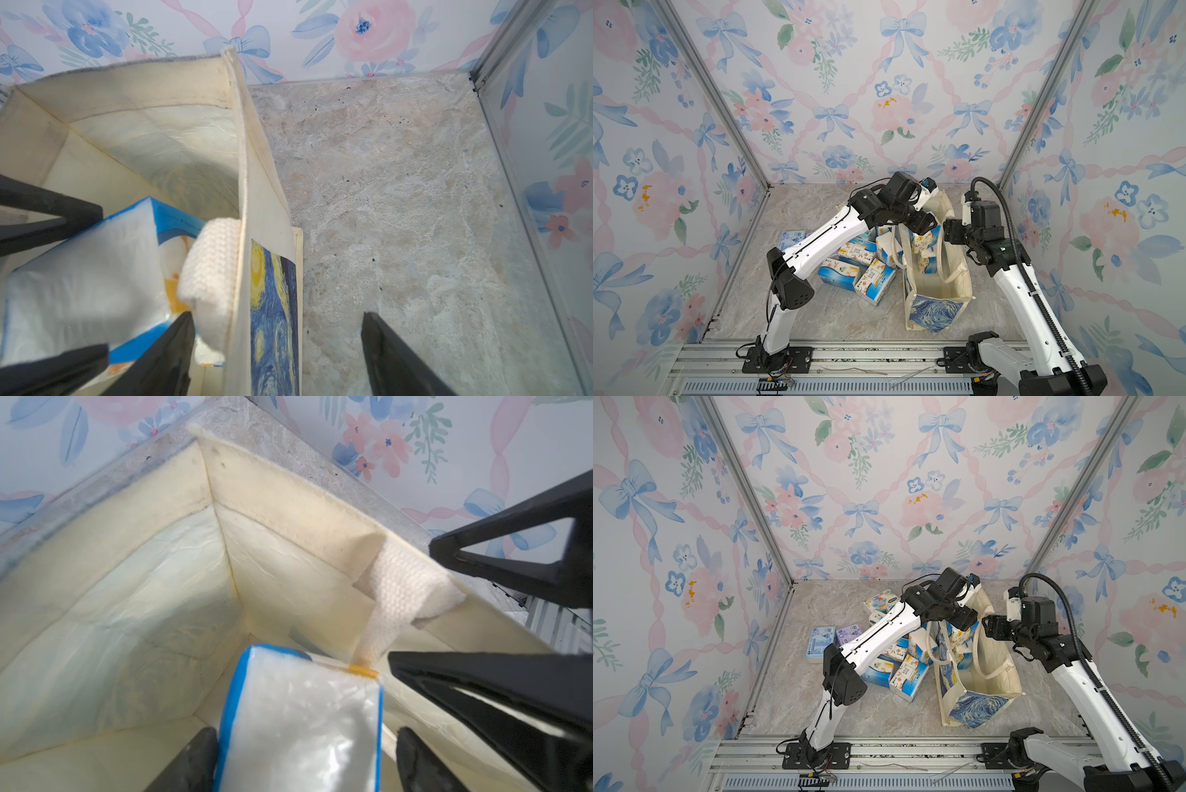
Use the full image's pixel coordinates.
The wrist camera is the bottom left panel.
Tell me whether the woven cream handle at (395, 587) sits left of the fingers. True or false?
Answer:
false
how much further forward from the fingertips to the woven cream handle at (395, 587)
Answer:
0.03 m
